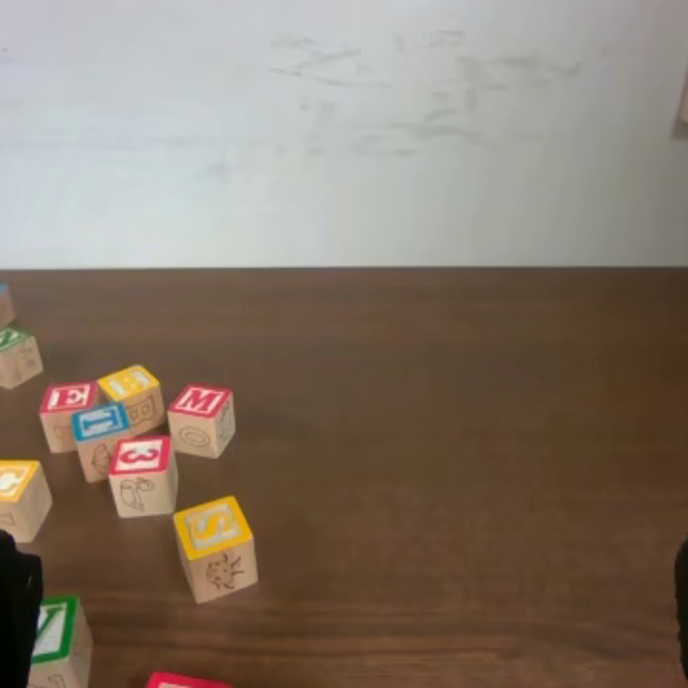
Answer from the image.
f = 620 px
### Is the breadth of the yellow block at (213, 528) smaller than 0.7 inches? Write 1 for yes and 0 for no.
0

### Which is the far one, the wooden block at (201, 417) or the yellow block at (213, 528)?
the wooden block

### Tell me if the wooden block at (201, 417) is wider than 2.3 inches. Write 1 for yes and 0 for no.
0

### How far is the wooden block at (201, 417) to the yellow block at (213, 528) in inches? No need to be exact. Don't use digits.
four inches

